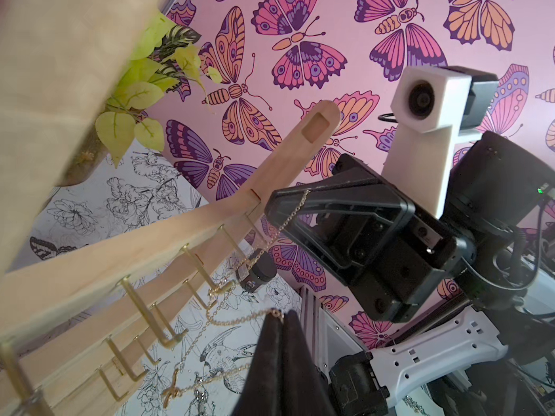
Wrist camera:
Identify whether the top crossbar @ [121, 254] is left or right of the gripper in the image. Tell me briefly.
Answer:
From what I can see, left.
Tell me the up/down offset of the top crossbar @ [121, 254] relative to the end effector's line of sight in the wrist image. Answer in millimeters. A rough figure will do. Tell me briefly.
Answer:
Nudge it 12 millimeters up.
